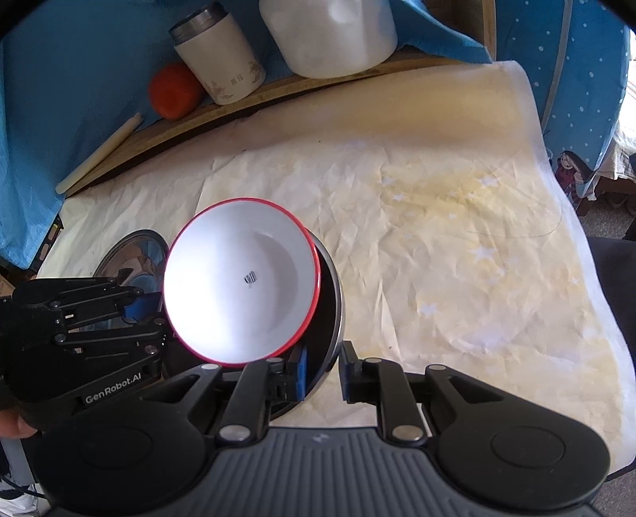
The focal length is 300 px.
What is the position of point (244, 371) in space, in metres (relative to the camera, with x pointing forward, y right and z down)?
(0.087, -0.024, 0.030)

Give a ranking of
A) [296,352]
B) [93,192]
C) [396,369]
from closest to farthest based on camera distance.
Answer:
[396,369], [296,352], [93,192]

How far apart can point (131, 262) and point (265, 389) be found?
283 mm

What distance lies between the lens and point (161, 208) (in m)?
0.325

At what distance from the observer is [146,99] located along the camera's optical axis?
0.987ft

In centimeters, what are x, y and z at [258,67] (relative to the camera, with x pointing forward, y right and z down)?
(24.2, -6.5, -21.6)

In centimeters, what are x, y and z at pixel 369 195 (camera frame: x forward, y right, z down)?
(23.3, 3.9, -6.6)

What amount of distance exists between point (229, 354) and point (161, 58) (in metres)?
0.342

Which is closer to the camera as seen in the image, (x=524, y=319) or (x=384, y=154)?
(x=524, y=319)

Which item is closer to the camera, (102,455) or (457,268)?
(102,455)

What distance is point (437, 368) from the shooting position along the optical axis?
0.090 m

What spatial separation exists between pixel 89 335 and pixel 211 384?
0.097 meters

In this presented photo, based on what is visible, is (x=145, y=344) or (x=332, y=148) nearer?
(x=145, y=344)

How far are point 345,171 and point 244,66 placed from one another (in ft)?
0.491

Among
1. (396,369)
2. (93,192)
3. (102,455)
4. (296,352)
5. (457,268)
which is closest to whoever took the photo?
(102,455)

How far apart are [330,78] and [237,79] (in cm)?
9.2

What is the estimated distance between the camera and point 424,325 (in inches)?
7.03

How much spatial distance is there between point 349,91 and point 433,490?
297 millimetres

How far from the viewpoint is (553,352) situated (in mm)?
139

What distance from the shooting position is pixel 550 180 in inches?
7.33

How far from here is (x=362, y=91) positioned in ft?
0.776

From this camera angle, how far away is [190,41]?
7.19 inches

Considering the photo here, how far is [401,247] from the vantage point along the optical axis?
205mm
